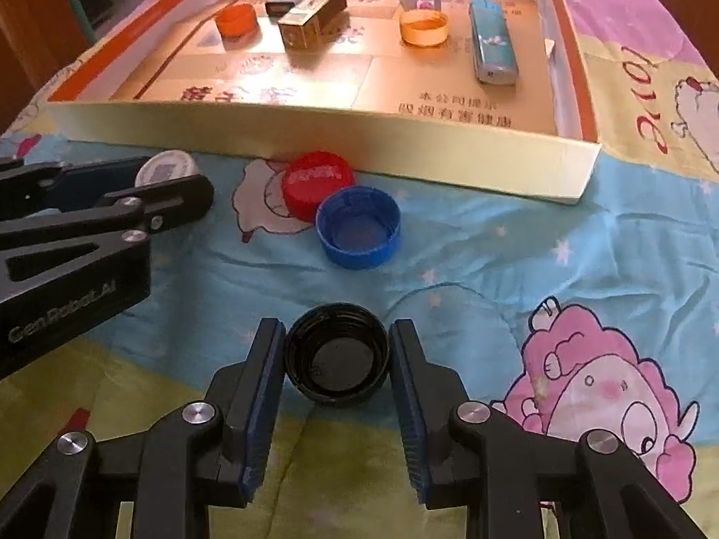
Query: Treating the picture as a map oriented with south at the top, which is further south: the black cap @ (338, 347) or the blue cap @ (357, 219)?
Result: The blue cap
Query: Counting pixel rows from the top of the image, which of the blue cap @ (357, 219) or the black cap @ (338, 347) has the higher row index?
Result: The black cap
